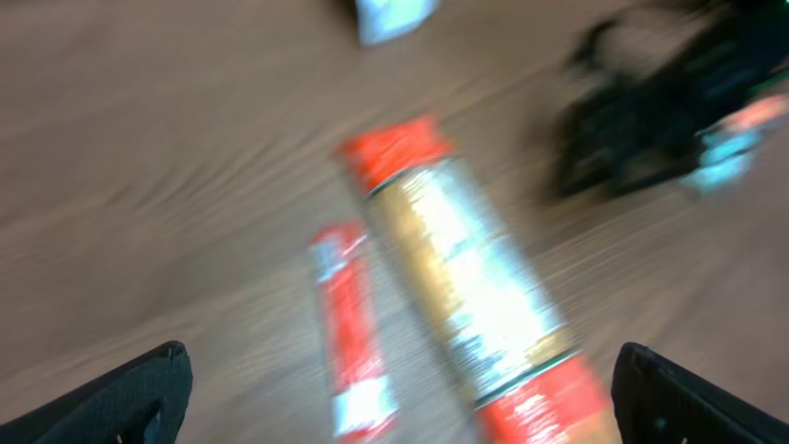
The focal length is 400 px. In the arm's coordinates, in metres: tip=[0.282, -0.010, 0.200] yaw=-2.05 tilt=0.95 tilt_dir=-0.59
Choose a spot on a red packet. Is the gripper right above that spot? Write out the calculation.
Red packet: at (363, 401)
Where the gripper would land: (348, 409)
Offset right in the picture ≈ 0.010 m
Offset up in the picture ≈ 0.005 m
Picture right, in the arm's axes = (cos(yaw), sin(yaw)) = (cos(-2.05), sin(-2.05)) = (-0.461, -0.887)
Picture up, in the arm's axes = (-sin(yaw), cos(yaw)) = (0.887, -0.461)
Move = offset right * picture right + offset up * picture up = 0.010 * (-0.461, -0.887) + 0.005 * (0.887, -0.461) = (0.000, -0.011) m
Goal = tip + move = (0.282, -0.010) + (0.000, -0.011) = (0.282, -0.021) m
Distance to move = sqrt(0.000^2 + (-0.011)^2) = 0.011 m
Lined up (within 0.02 m)? 0.011 < 0.02, so yes
